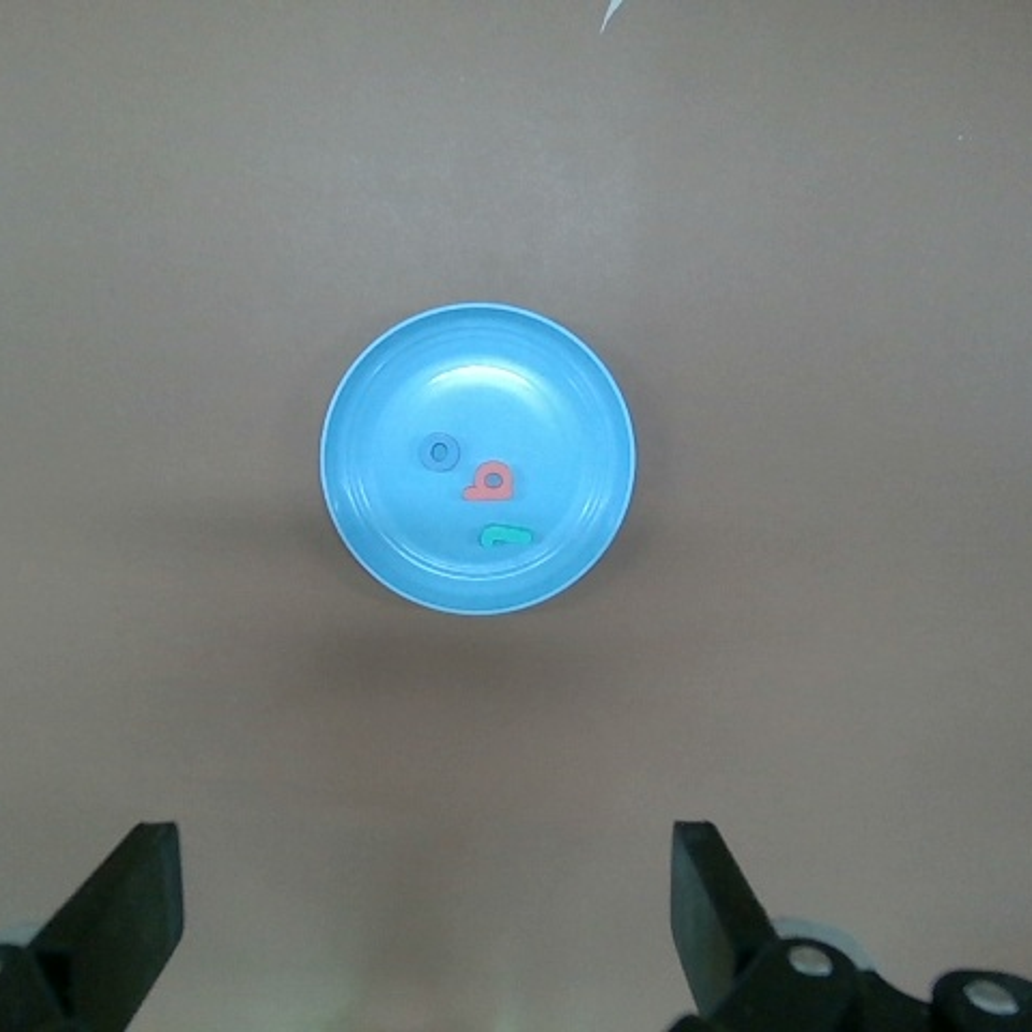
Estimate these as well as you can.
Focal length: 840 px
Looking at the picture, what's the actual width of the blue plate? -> Approximately 7.9in.
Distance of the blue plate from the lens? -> It's about 21.4in away.
